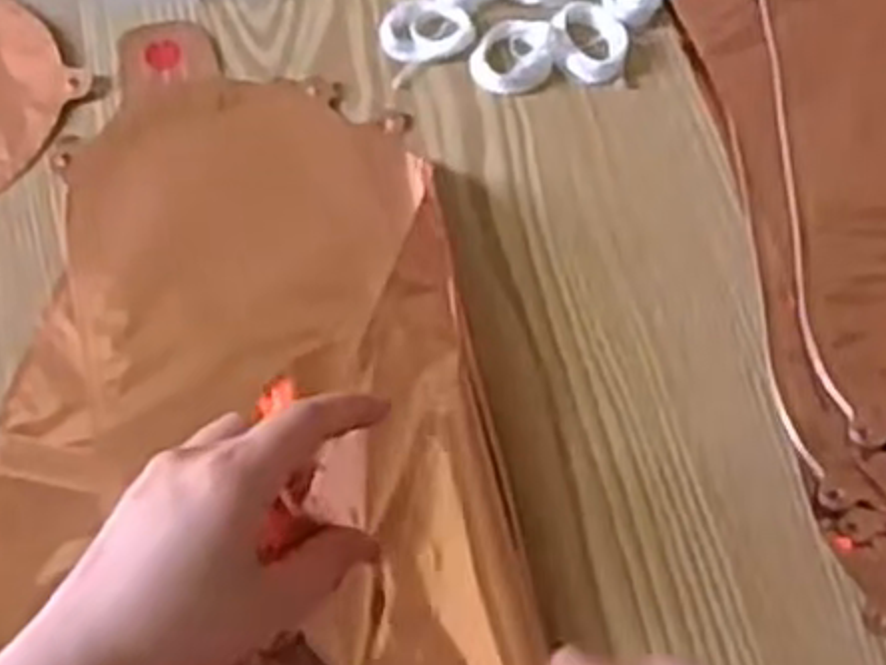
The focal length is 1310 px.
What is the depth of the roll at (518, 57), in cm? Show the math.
Edges: (468, 58), (557, 58)
Physical size: about 3.6 cm
Size in the image = 557 - 468 = 89 px
Depth = focal length * physical size / size in the image = 1310 * 3.6 / 89 = 53.0 cm
